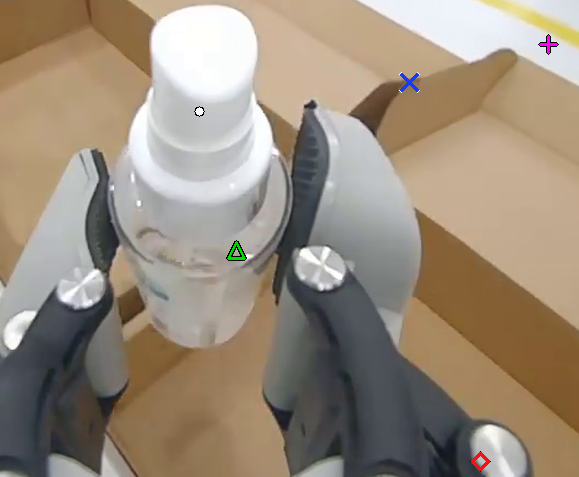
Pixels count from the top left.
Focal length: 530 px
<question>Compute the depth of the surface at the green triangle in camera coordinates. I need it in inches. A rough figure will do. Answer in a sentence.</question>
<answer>Seen from the camera, the surface at the green triangle lies at a depth of 4 inches.</answer>
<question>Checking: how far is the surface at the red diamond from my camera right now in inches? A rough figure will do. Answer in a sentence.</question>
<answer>The distance from the camera to the surface at the red diamond is 3 inches.</answer>
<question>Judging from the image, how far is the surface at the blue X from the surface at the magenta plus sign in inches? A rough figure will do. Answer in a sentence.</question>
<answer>The real-world distance between the surface at the blue X and the surface at the magenta plus sign is approximately 60 inches.</answer>
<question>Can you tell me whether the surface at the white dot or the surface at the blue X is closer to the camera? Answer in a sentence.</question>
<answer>Of the surface at the white dot and the surface at the blue X, nearest the camera position is the surface at the white dot.</answer>
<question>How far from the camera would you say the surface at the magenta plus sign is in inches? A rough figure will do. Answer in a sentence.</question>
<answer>The range from the camera to the surface at the magenta plus sign is 63 inches.</answer>
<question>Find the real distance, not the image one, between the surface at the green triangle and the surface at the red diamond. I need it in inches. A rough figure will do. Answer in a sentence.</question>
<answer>The direct distance between the surface at the green triangle and the surface at the red diamond works out to 2 inches.</answer>
